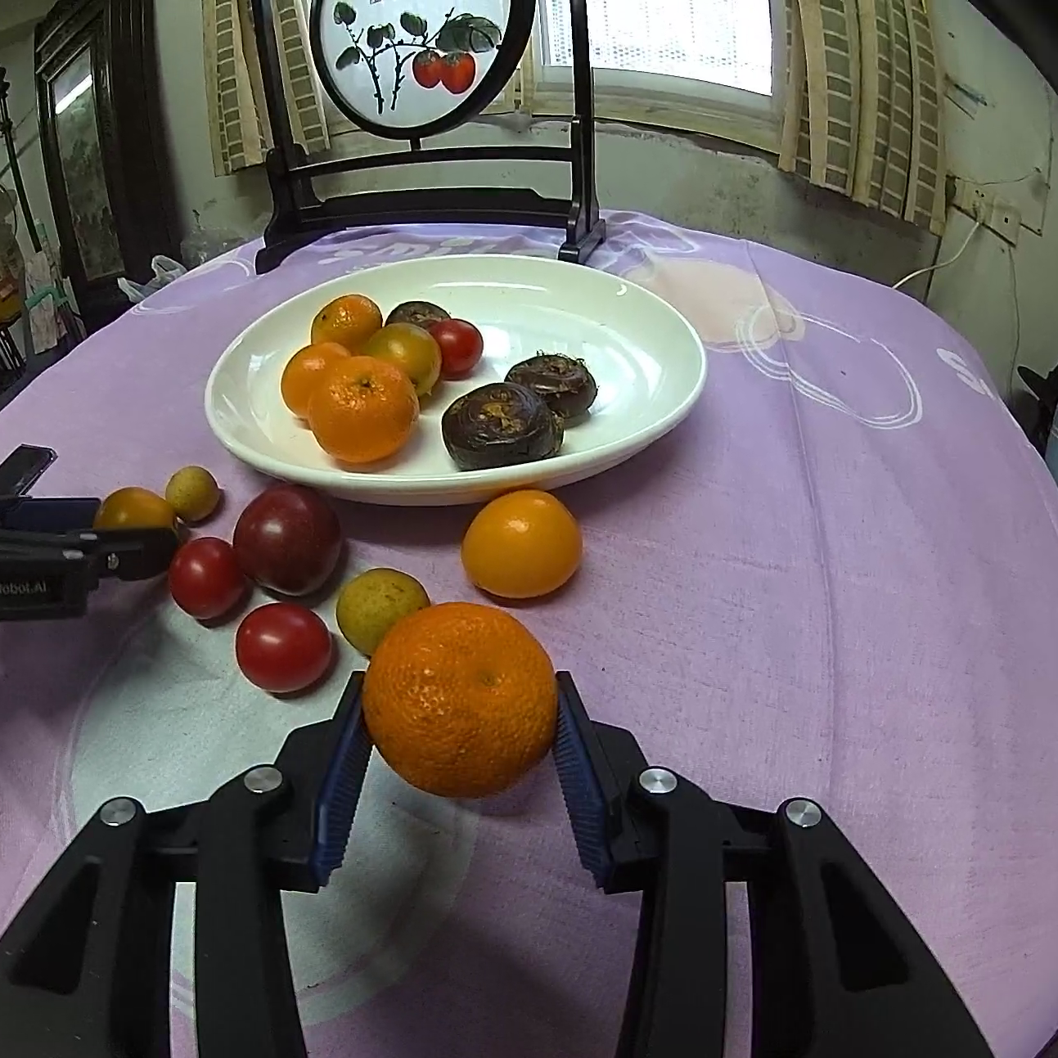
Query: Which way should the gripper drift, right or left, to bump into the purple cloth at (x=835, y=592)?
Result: right
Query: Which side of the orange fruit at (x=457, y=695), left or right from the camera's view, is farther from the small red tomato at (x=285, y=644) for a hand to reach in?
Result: right
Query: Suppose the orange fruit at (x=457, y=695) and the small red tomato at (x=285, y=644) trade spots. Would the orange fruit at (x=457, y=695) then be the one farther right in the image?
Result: no
